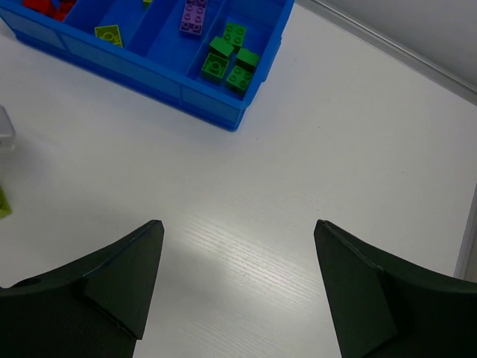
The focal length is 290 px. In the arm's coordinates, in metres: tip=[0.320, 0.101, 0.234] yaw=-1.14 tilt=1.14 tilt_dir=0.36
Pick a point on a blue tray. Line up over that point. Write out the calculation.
Blue tray: pixel (168, 54)
Spot straight below the gripper: (211, 250)
Offset right in the picture ≈ -0.074 m
Offset up in the picture ≈ 0.284 m
Picture right, in the arm's axes = (cos(yaw), sin(yaw)) = (cos(-1.14), sin(-1.14)) = (0.418, -0.909)
Picture up, in the arm's axes = (-sin(yaw), cos(yaw)) = (0.909, 0.418)
Move = offset right * picture right + offset up * picture up = -0.074 * (0.418, -0.909) + 0.284 * (0.909, 0.418) = (0.227, 0.186) m
Target = tip + move = (0.320, 0.101) + (0.227, 0.186) = (0.547, 0.287) m
Length of the move = sqrt(0.227^2 + 0.186^2) = 0.293 m
Lined up already (within 0.02 m)? 0.293 >= 0.02, so no
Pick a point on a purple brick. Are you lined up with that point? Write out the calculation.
Purple brick: pixel (194, 10)
Spot straight below the gripper: (211, 250)
Offset right in the picture ≈ -0.037 m
Offset up in the picture ≈ 0.350 m
Picture right, in the arm's axes = (cos(yaw), sin(yaw)) = (cos(-1.14), sin(-1.14)) = (0.418, -0.909)
Picture up, in the arm's axes = (-sin(yaw), cos(yaw)) = (0.909, 0.418)
Move = offset right * picture right + offset up * picture up = -0.037 * (0.418, -0.909) + 0.350 * (0.909, 0.418) = (0.303, 0.180) m
Target = tip + move = (0.320, 0.101) + (0.303, 0.180) = (0.623, 0.281) m
Length of the move = sqrt(0.303^2 + 0.180^2) = 0.352 m
Lined up (within 0.02 m)? 0.352 >= 0.02, so no
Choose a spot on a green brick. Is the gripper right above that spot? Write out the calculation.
Green brick: pixel (214, 68)
Spot straight below the gripper: (211, 250)
Offset right in the picture ≈ -0.005 m
Offset up in the picture ≈ 0.261 m
Picture right, in the arm's axes = (cos(yaw), sin(yaw)) = (cos(-1.14), sin(-1.14)) = (0.418, -0.909)
Picture up, in the arm's axes = (-sin(yaw), cos(yaw)) = (0.909, 0.418)
Move = offset right * picture right + offset up * picture up = -0.005 * (0.418, -0.909) + 0.261 * (0.909, 0.418) = (0.235, 0.114) m
Target = tip + move = (0.320, 0.101) + (0.235, 0.114) = (0.555, 0.215) m
Length of the move = sqrt(0.235^2 + 0.114^2) = 0.261 m
Lined up (within 0.02 m)? 0.261 >= 0.02, so no
